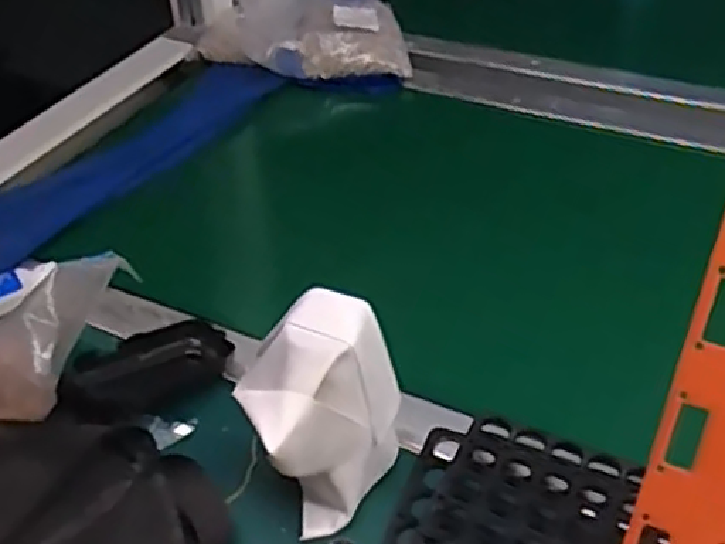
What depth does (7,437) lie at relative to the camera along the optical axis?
0.535 meters

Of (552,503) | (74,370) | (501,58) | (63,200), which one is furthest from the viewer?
(501,58)

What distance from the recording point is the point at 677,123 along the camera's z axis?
891 millimetres

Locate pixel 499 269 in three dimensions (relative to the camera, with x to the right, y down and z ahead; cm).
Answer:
(17.4, -0.3, 109.9)

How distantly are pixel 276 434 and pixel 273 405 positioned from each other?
19 millimetres

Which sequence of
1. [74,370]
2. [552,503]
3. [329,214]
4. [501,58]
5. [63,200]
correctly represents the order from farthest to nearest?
[329,214] > [501,58] > [63,200] > [74,370] > [552,503]

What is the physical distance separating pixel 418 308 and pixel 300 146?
0.277 metres

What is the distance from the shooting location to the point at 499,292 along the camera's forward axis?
1.109 m

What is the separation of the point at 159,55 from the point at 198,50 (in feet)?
0.156

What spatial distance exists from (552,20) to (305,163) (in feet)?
1.742

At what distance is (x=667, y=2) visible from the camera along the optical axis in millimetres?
1309

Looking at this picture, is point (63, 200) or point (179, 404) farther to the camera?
point (63, 200)

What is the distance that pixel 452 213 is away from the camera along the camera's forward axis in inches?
42.33

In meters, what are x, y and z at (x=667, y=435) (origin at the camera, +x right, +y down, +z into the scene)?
(0.142, 0.076, 0.403)

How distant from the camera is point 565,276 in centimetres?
104.8

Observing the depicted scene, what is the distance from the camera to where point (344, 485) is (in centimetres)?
51.8

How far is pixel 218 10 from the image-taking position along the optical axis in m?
1.076

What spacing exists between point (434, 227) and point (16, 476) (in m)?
0.671

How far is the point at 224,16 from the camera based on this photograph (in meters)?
1.076

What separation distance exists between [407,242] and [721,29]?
0.622 m

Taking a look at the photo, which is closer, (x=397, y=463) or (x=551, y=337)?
(x=397, y=463)

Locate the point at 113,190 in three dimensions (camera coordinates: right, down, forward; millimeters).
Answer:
(-237, -78, 821)

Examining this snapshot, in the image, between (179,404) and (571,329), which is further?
(571,329)
